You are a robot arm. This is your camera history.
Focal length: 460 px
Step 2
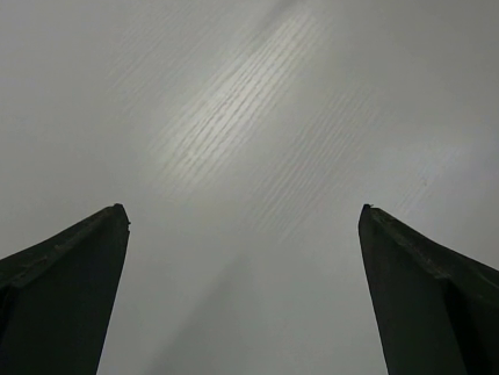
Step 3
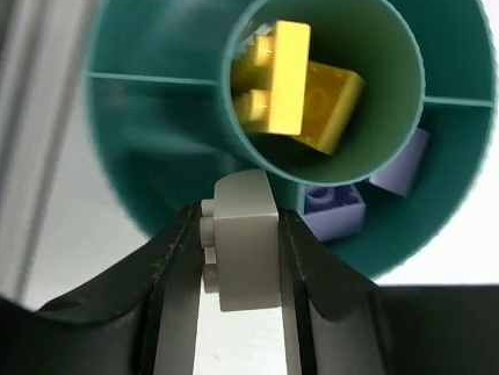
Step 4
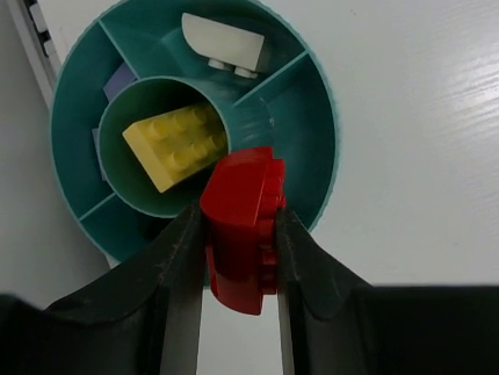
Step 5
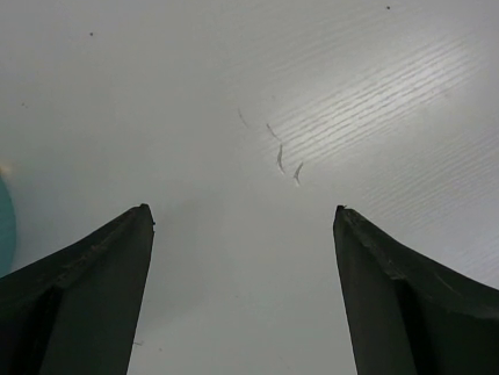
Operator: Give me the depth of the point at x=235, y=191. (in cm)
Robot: approximately 32.9 cm
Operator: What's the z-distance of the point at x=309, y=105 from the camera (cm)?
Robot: approximately 32.9 cm
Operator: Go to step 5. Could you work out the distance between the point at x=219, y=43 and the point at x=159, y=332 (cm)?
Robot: approximately 21.0 cm
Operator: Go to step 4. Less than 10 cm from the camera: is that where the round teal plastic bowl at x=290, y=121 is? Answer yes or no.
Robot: no
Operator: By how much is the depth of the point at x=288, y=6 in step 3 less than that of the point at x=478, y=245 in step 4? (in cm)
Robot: 13.9 cm
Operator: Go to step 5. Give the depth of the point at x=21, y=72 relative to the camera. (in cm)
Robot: approximately 31.2 cm
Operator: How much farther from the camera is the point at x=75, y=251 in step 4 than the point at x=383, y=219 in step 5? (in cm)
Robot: 7.8 cm
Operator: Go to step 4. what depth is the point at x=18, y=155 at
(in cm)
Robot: approximately 38.4 cm
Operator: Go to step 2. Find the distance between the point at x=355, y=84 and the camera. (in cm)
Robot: approximately 36.9 cm
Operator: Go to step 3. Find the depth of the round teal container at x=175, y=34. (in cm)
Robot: approximately 20.8 cm
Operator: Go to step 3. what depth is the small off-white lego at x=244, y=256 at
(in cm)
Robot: approximately 13.0 cm
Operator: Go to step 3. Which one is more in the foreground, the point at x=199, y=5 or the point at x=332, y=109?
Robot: the point at x=332, y=109
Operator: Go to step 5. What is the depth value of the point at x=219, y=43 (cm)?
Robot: approximately 32.1 cm
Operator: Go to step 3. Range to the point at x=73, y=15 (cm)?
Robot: approximately 26.0 cm
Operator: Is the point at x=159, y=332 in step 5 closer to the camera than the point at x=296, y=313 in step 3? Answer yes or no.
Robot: no
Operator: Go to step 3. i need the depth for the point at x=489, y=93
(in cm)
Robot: approximately 16.0 cm
